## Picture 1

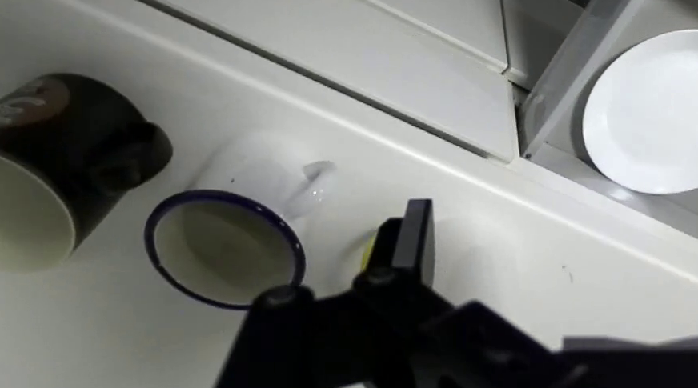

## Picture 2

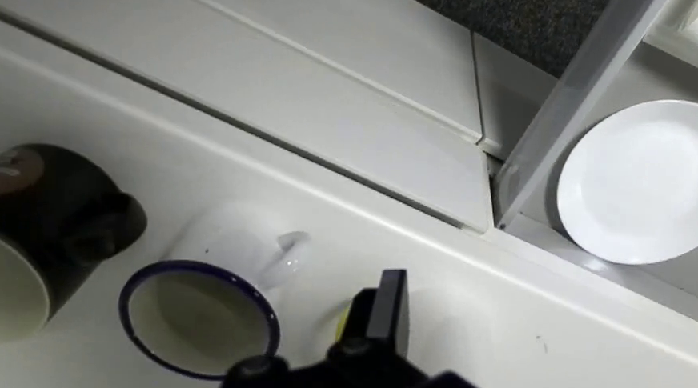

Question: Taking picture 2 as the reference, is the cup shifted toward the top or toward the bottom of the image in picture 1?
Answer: Toward the top.

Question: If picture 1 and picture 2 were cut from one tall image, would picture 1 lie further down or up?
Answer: Down.

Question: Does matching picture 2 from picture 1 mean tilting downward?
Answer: No.

